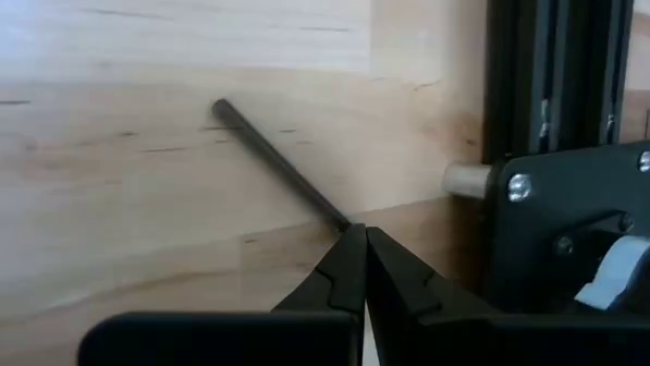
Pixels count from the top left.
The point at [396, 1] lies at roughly 4.4 inches from the camera.
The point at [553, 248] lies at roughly 5.0 inches from the camera.
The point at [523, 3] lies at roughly 4.9 inches from the camera.
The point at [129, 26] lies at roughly 3.1 inches from the camera.
